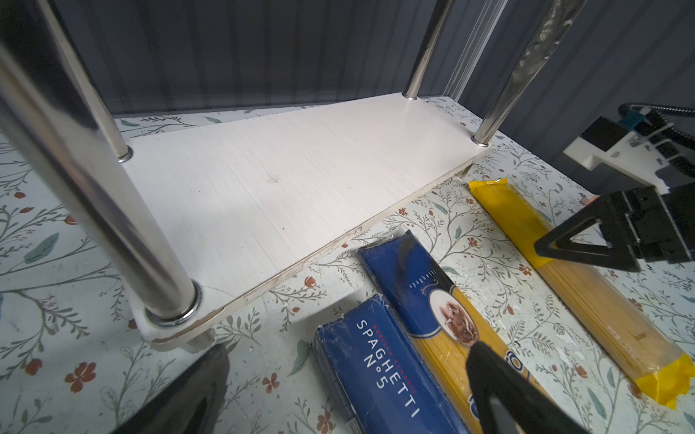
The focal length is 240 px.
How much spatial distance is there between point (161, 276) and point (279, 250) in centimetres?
8.4

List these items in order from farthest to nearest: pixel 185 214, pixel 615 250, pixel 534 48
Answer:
pixel 534 48 > pixel 615 250 > pixel 185 214

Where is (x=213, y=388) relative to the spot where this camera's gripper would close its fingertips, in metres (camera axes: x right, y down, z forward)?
(-0.045, 0.004, -0.011)

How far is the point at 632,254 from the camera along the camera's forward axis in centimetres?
21.0

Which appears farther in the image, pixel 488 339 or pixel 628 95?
pixel 628 95

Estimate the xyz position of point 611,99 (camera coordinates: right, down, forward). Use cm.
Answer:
(55.0, -22.9, 50.8)

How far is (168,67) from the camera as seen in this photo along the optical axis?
38.2 cm

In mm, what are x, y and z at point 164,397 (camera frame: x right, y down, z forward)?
(-50, 46, 66)

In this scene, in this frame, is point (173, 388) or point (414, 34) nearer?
point (173, 388)

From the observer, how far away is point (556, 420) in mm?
61

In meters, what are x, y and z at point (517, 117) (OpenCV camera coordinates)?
(0.460, -0.251, 0.660)

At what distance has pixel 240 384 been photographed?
7.38 inches

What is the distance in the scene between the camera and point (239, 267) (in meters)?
0.179

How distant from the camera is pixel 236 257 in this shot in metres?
0.183

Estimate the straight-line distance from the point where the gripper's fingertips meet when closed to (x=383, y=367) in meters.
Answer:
0.105

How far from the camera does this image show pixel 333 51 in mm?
506

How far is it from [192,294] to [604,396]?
38.7cm

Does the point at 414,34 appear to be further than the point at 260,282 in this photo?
Yes

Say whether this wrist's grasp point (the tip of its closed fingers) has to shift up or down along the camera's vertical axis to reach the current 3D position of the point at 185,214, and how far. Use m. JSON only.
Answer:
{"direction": "up", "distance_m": 0.053}

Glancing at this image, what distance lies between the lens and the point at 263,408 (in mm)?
181

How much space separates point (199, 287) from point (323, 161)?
0.175m

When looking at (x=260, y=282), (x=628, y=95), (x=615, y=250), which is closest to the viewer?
(x=260, y=282)

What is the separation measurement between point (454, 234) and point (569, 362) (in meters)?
0.173

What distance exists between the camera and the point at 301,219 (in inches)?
8.69

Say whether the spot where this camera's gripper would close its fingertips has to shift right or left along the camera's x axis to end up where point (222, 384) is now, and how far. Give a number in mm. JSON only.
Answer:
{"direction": "left", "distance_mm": 46}

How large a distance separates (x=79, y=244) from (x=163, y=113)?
0.245 m

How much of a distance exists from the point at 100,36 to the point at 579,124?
0.892m
